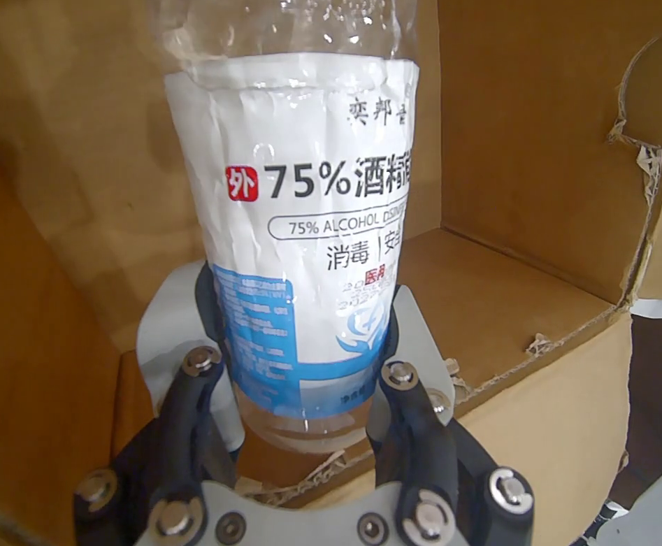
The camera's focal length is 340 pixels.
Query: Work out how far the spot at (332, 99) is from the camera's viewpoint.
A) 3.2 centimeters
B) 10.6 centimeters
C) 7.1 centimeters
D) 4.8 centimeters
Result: C) 7.1 centimeters
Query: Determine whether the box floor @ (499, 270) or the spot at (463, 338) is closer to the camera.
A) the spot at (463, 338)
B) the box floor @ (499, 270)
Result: A) the spot at (463, 338)
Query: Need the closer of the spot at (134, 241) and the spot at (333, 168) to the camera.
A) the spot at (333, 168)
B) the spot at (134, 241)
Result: A) the spot at (333, 168)
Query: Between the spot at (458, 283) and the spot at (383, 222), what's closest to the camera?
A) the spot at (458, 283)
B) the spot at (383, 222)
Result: B) the spot at (383, 222)
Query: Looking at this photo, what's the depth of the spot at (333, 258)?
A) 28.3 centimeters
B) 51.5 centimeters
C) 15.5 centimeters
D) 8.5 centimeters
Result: D) 8.5 centimeters
